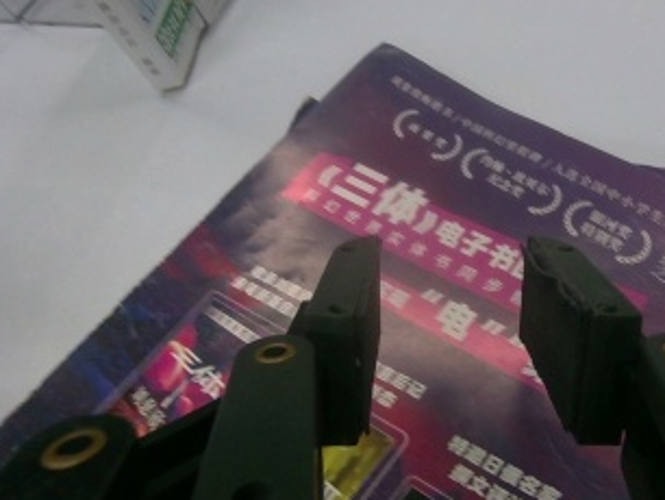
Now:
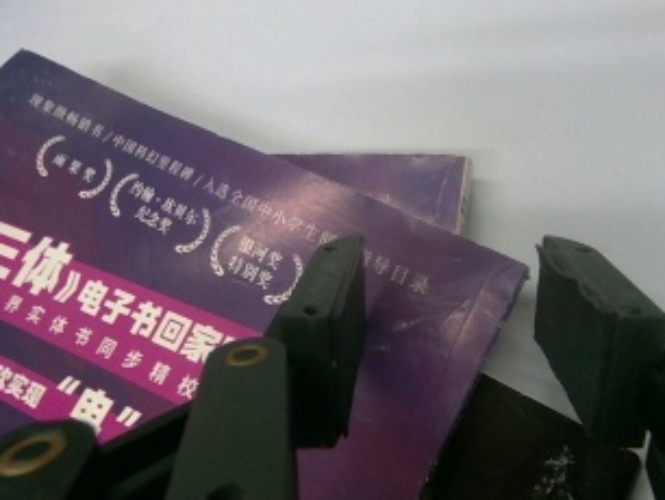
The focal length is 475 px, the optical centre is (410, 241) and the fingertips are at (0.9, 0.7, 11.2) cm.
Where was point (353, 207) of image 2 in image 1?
out of view
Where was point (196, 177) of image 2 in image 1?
[544, 161]
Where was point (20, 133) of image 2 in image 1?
[381, 103]
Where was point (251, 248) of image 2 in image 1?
[601, 220]
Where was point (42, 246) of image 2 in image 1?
[398, 188]
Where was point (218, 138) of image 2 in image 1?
[564, 136]
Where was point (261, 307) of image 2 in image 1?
[614, 264]
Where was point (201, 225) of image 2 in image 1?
[552, 196]
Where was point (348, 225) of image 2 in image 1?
out of view
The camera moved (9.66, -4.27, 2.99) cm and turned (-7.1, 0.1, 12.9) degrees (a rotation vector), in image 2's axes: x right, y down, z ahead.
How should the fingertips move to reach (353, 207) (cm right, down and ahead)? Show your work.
Same point in image 1: out of view, so can't triangulate
Estimated depth: about 10.5 cm
Right of the camera = (x - centre x) * depth / focal length = (353 - 410) * 10.5 / 475 = -1.3 cm
Down from the camera = (y - centre y) * depth / focal length = (207 - 241) * 10.5 / 475 = -0.8 cm
Offset = (right, down, depth) - fingertips = (-1.3, -0.8, 10.5) - (0.9, 0.7, 11.2) = (-2.2, -1.5, -0.7) cm
If I closed now, would that point be between the fingertips? maybe
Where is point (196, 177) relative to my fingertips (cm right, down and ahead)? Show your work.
Same point in image 1: (544, 161)
Lens distortion: small
With the camera's turn undone = (544, 161) rotated by (7.1, -0.1, -12.9) degrees = (519, 70)
Parallax in x = 519 - 196 = 323 px
Pixels from centre = 519 - 410 = 109 px
Depth = (focal length * move right - pixels from centre * move ahead) / parallax = (475 * 9.66 - 109 * 2.99) / 323 = (4588.5 - 325.91) / 323 = 4262.59 / 323 = 13.2 cm
Right of the camera = (x - centre x) * depth / focal length = (196 - 410) * 13.2 / 475 = -5.9 cm
Down from the camera = (y - centre y) * depth / focal length = (177 - 241) * 13.2 / 475 = -1.8 cm
Offset = (right, down, depth) - fingertips = (-5.9, -1.8, 13.2) - (0.9, 0.7, 11.2) = (-6.8, -2.5, 2.0) cm
If I closed now, would that point be between the fingertips? no
